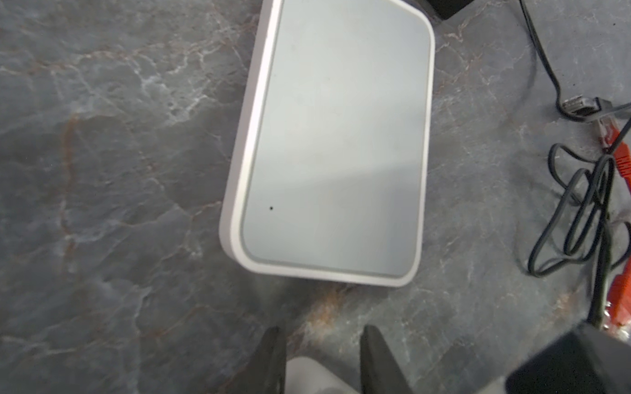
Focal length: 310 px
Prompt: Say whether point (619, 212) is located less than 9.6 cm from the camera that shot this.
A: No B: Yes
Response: A

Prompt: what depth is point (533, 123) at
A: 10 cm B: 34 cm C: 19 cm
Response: C

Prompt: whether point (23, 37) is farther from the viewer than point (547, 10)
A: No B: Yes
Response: A

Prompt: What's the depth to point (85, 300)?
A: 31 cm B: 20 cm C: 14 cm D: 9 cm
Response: D

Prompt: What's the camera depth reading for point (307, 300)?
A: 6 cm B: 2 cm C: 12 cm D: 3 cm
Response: C

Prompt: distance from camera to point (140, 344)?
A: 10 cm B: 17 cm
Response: A

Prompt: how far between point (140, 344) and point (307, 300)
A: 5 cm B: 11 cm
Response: A

